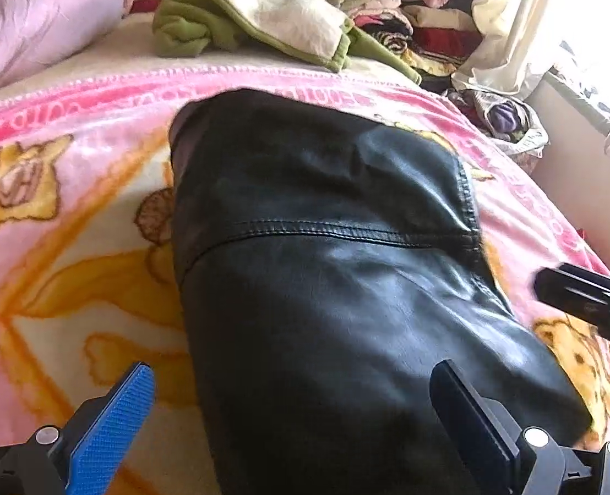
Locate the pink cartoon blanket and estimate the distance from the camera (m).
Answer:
(16, 263), 0.203 m

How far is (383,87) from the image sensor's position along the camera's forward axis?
2.261 feet

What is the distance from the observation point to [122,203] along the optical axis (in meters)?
0.275

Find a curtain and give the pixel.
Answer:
(511,16)

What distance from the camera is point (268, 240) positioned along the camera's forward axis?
0.511 ft

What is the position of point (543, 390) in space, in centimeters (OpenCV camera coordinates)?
(11.7, 6.6, 12.4)

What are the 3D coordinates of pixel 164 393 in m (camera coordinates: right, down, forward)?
(-0.082, 0.085, 0.173)

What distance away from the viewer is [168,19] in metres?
0.618

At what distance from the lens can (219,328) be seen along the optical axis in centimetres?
13.3

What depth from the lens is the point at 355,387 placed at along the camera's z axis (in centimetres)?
11.3

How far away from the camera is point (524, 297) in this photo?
30.4cm

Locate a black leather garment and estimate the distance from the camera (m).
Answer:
(324, 307), 0.135 m

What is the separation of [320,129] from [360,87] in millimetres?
533

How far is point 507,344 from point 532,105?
6.301 feet

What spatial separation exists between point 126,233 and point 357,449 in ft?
0.782

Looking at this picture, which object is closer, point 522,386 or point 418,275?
point 522,386

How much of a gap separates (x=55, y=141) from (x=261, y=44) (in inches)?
23.46

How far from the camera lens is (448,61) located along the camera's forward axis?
146.5 cm

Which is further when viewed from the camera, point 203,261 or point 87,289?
point 87,289

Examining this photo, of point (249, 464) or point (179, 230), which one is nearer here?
point (249, 464)
